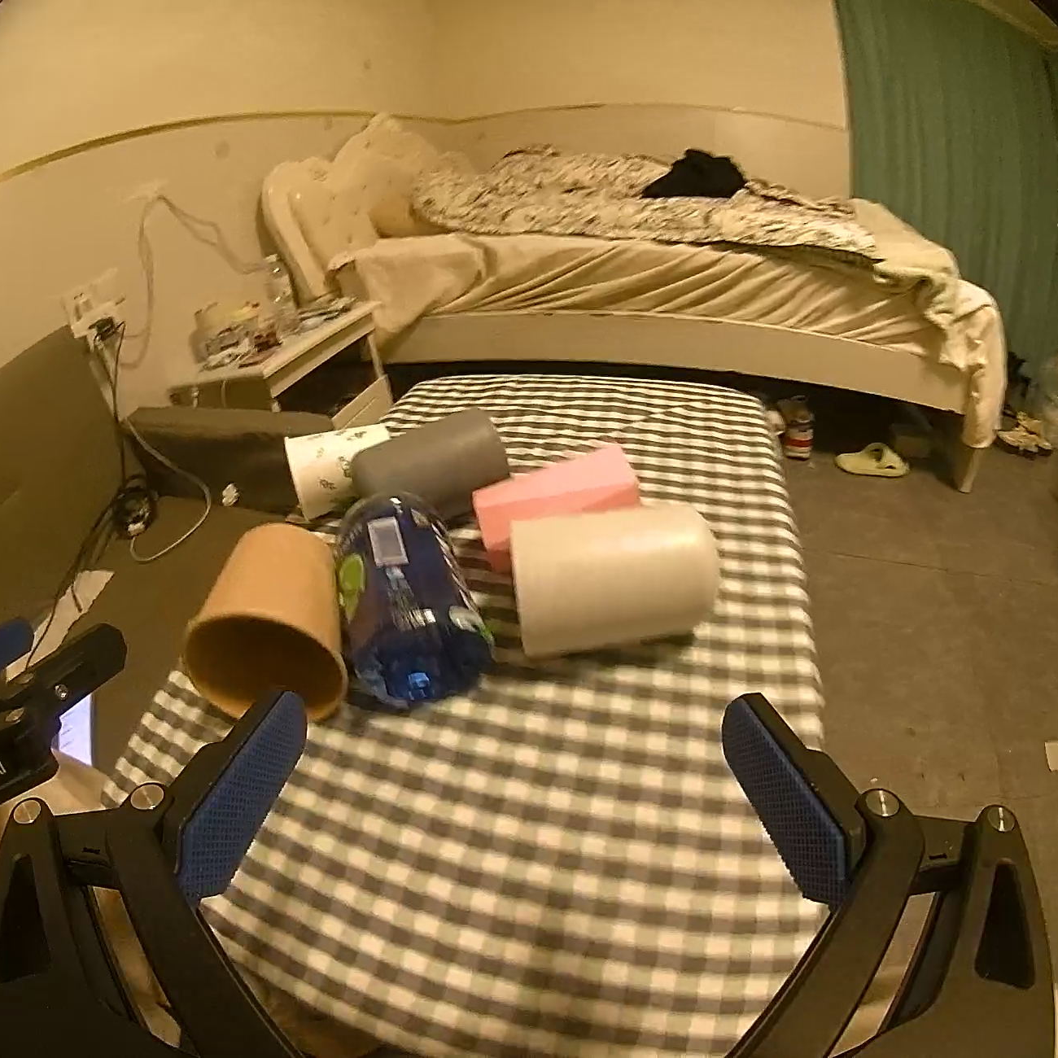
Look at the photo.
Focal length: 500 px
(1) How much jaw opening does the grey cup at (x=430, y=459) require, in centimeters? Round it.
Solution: Close to 7cm.
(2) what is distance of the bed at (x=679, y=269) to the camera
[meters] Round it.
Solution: Estimated at 1.02m.
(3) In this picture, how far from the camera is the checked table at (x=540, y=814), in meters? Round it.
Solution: Approximately 0.20m.
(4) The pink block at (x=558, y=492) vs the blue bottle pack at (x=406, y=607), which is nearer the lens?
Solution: That's the blue bottle pack.
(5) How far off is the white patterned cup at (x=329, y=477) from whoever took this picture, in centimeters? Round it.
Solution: 35cm, roughly.
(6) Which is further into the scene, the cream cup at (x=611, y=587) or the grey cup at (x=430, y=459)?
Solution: The grey cup is further.
